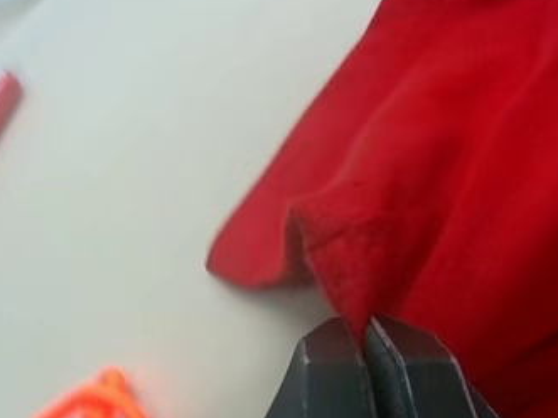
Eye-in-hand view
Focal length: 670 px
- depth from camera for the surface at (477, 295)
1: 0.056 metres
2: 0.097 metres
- 2
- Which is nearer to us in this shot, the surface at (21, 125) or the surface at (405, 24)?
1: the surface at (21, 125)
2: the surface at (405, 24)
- 2
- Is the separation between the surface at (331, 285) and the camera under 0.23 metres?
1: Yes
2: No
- 1
